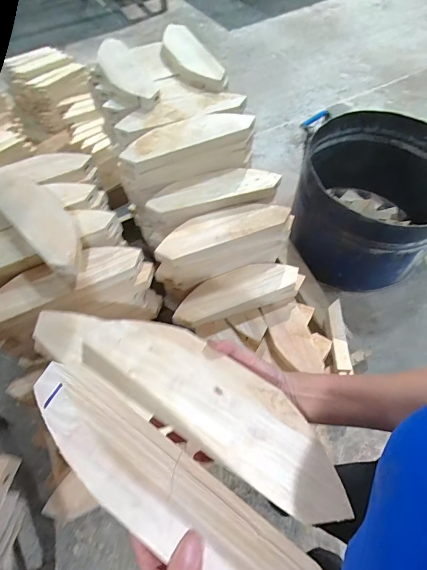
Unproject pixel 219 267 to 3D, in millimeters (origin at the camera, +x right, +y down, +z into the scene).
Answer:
(15, -45, 872)

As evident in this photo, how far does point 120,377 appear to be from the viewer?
0.39 metres

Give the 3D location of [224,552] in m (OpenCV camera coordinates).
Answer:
(0.007, 0.191, 0.257)

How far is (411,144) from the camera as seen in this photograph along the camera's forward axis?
1.41 metres

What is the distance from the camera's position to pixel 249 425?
0.37m

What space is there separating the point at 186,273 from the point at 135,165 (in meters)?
0.27

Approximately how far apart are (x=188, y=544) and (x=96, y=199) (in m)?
0.72

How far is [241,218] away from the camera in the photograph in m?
0.83

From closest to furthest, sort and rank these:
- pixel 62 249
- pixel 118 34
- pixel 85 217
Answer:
1. pixel 62 249
2. pixel 85 217
3. pixel 118 34

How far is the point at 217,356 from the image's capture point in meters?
0.39

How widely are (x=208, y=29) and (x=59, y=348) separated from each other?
8.558ft

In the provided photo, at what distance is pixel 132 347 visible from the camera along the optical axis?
39.9cm

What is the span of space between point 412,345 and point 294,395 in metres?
1.09

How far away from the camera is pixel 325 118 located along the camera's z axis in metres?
1.32

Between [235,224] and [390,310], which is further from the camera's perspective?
[390,310]

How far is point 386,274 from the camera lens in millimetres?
1318

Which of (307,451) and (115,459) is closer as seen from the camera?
(115,459)

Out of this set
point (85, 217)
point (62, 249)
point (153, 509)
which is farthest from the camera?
point (85, 217)

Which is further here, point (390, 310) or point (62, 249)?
point (390, 310)

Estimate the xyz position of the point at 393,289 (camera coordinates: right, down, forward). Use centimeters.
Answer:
(71.5, 1.5, 140.2)

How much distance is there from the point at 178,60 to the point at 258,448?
3.084 ft

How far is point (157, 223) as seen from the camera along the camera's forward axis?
2.751ft

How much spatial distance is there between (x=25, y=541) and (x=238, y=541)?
0.96m
